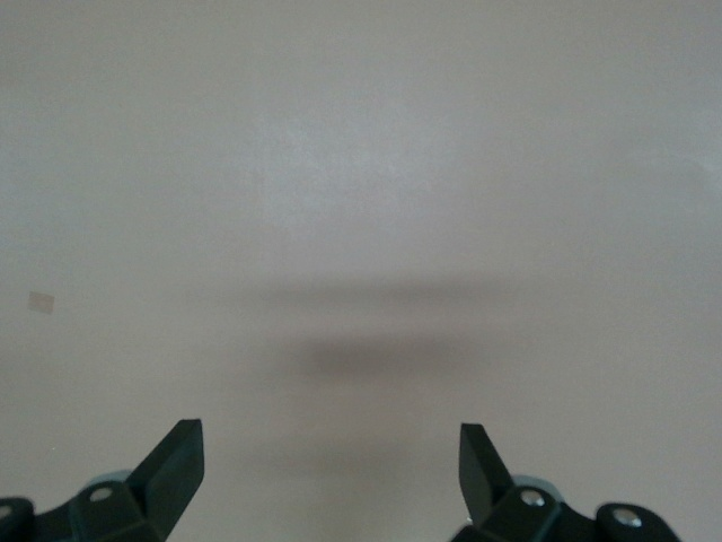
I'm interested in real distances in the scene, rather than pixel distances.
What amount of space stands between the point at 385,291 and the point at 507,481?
1.422 feet

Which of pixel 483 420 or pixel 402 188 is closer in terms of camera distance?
pixel 402 188

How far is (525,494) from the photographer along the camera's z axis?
0.105 m

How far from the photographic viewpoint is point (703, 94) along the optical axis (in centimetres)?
52.8

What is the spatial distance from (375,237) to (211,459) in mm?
357

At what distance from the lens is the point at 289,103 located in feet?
1.704

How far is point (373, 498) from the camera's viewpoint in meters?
0.577

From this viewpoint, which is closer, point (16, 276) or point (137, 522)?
point (137, 522)

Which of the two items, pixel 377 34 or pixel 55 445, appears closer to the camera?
pixel 377 34

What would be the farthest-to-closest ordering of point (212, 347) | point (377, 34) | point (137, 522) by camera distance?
point (212, 347) → point (377, 34) → point (137, 522)

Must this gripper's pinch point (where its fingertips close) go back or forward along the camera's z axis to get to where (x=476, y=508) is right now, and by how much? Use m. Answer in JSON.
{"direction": "back", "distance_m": 0.039}

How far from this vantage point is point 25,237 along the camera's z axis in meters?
0.530

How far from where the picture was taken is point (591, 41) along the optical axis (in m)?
0.518

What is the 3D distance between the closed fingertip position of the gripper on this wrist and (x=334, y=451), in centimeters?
44.1

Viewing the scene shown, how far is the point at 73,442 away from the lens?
0.560m

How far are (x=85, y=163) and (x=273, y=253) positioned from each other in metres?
0.250

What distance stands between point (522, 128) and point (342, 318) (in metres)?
0.322

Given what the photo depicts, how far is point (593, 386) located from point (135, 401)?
1.947 ft

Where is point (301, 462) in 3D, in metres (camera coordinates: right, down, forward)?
(-0.081, 0.248, 0.569)

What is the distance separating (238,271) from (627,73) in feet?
1.745

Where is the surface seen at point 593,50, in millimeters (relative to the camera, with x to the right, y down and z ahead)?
(277, -267, 520)

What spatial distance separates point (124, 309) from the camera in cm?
54.3

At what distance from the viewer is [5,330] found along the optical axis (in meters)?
0.542

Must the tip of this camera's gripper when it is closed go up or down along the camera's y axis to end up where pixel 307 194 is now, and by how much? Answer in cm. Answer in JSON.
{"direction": "up", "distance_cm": 15.5}

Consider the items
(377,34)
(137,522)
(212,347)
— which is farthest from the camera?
(212,347)

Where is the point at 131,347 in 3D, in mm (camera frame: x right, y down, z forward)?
(-294, 94, 548)

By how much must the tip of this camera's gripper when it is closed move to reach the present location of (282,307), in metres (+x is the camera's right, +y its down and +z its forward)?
(-0.091, -0.016, 0.382)
